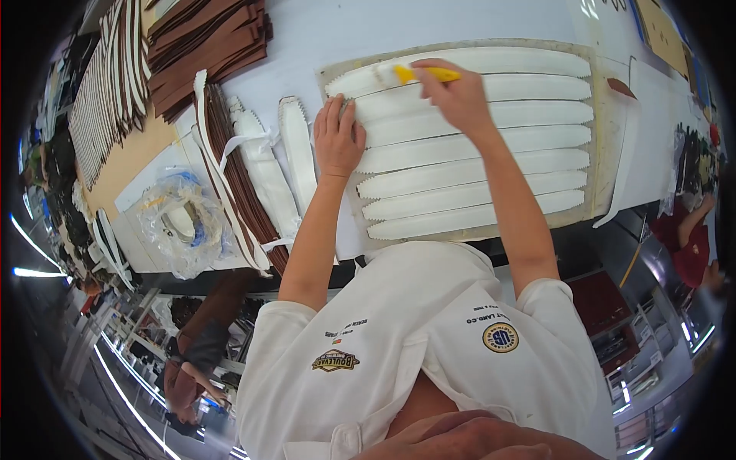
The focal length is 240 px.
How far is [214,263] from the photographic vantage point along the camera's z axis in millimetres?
652

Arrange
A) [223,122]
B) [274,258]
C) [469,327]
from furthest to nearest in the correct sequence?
[274,258]
[223,122]
[469,327]

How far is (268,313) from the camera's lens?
0.289 m

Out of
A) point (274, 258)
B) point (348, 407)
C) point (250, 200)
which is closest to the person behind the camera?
point (348, 407)

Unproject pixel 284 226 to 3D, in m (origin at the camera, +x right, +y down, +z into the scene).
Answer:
(-0.214, 0.010, 0.538)

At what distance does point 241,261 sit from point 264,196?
30.2 cm

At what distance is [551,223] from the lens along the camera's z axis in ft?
1.562

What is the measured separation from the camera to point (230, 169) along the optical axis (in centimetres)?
43.2

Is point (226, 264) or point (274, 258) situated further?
point (226, 264)

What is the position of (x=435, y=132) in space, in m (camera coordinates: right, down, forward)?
(0.116, -0.172, 0.416)

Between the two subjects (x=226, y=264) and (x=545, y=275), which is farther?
(x=226, y=264)

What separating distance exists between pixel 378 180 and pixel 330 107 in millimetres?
180

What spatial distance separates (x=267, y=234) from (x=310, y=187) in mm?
158

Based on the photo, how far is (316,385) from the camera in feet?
0.605

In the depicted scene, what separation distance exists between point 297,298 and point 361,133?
1.011 ft

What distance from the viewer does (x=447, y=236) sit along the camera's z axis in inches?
21.18

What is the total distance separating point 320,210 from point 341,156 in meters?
0.104

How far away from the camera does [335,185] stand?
43.5 cm

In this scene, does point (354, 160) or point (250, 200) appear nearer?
point (354, 160)

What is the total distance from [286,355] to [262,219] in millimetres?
360

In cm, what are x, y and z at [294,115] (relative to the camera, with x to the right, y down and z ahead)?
(-15.2, -20.6, 40.2)

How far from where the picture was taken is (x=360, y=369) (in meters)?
0.195

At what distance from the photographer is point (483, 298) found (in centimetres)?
26.6
